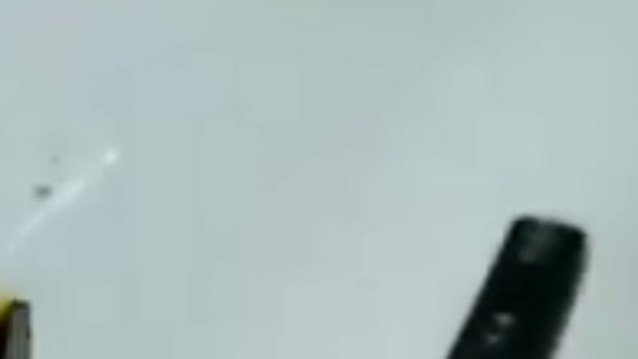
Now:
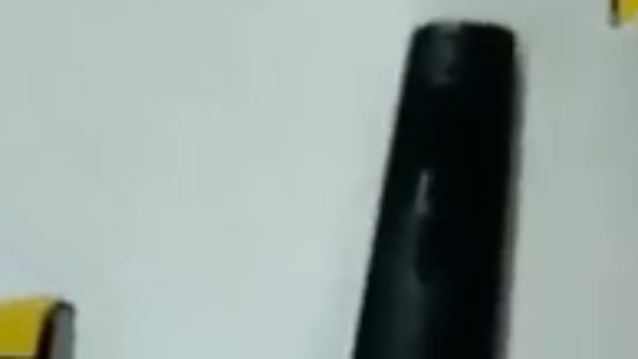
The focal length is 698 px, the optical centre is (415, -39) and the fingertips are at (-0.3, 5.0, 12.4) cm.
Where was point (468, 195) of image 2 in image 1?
[524, 336]
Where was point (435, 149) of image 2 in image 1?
[510, 302]
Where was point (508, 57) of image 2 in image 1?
[577, 250]
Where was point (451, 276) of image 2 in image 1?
out of view
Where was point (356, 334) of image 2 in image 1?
out of view
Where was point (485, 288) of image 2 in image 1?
out of view
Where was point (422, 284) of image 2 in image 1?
out of view
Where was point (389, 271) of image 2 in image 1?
out of view
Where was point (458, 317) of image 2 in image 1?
out of view
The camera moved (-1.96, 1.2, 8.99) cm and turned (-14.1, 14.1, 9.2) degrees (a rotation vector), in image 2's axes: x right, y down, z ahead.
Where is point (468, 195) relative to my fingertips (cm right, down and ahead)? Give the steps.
In image 1: (524, 336)
Lens distortion: too large to triangulate
Depth ≈ 19.9 cm
Right of the camera ≈ 1.6 cm
Down from the camera ≈ 7.0 cm
Offset = (right, down, depth) − fingertips = (1.6, 7.0, 19.9) − (-0.3, 5.0, 12.4) = (1.9, 2.0, 7.5) cm
If I closed now, would that point be between the fingertips? no
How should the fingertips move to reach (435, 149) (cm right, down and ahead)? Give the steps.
In image 1: (510, 302)
Lens distortion: too large to triangulate
Depth ≈ 21.0 cm
Right of the camera = (x − centre x) × depth ÷ focal length = (435 − 415) × 21.0 ÷ 698 = 0.6 cm
Down from the camera = (y − centre y) × depth ÷ focal length = (149 − (-39)) × 21.0 ÷ 698 = 5.7 cm
Offset = (right, down, depth) − fingertips = (0.6, 5.7, 21.0) − (-0.3, 5.0, 12.4) = (0.9, 0.7, 8.6) cm
If I closed now, would that point be between the fingertips? no
